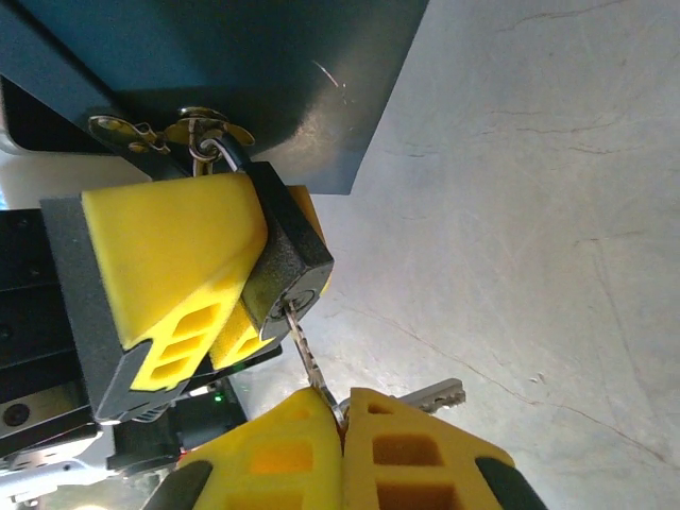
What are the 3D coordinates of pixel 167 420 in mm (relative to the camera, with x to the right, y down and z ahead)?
(-200, 195, 495)

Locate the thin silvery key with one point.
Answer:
[303, 353]

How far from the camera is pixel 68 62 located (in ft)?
0.256

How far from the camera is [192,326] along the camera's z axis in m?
0.093

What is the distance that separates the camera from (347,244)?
0.234m

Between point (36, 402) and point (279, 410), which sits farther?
point (36, 402)

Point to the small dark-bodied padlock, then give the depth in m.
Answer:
(282, 250), 0.084 m

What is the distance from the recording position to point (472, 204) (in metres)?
0.152

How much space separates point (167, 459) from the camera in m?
0.465

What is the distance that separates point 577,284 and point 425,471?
0.087 meters

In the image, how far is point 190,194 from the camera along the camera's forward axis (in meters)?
0.084

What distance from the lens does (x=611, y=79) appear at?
0.349 ft

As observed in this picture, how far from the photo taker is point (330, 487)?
0.057 m

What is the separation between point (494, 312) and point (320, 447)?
102 millimetres

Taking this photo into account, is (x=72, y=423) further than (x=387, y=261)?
No

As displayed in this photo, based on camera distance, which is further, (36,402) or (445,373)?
(445,373)

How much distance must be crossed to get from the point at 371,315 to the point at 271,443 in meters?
0.152

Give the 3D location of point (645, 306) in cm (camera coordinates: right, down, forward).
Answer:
(7.9, 1.3, 10.5)

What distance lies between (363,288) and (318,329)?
7.1cm
